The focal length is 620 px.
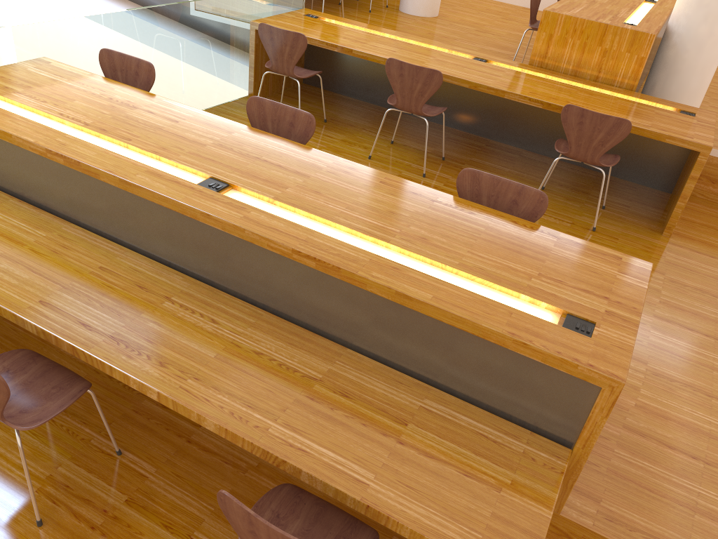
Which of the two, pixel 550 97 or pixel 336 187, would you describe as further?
pixel 550 97

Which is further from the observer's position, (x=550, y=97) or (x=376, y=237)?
(x=550, y=97)

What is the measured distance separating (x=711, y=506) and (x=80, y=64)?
3760 millimetres

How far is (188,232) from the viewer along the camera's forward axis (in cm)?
232

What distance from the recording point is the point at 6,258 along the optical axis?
236 cm

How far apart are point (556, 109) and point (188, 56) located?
2469 millimetres

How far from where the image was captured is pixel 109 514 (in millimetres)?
2201

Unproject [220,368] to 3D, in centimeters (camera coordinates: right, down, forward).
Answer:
(-45, 32, 202)

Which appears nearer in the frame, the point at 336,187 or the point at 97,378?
the point at 336,187

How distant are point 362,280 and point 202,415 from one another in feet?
2.11

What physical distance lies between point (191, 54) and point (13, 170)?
1958 mm

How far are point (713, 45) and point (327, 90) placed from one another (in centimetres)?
291

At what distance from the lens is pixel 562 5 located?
4.51m

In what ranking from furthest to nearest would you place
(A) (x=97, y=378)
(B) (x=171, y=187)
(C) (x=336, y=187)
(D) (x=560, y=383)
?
(A) (x=97, y=378) → (C) (x=336, y=187) → (B) (x=171, y=187) → (D) (x=560, y=383)

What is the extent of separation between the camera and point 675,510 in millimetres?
2137

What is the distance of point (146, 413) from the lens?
102 inches

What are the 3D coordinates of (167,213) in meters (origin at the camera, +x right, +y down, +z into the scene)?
(-0.71, -0.21, 2.32)

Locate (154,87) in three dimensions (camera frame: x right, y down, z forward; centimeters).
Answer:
(-136, -121, 412)

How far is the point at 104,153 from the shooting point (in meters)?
2.49

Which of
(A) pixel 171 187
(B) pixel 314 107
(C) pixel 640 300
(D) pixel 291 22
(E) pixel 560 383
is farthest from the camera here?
(B) pixel 314 107

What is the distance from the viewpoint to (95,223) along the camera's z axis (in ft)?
8.42

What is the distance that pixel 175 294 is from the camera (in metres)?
2.30

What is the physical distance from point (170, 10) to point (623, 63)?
119 inches
